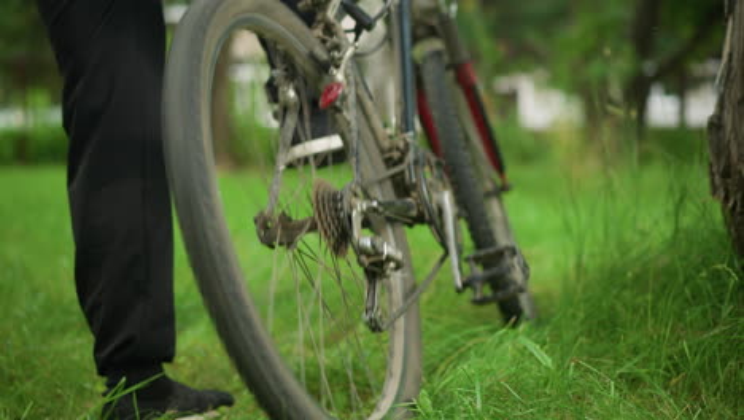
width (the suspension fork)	0.12 m
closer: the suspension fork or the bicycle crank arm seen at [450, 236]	the bicycle crank arm
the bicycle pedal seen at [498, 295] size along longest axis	0.11 m
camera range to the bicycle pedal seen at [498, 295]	2.46 m
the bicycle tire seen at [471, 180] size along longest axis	0.59 m
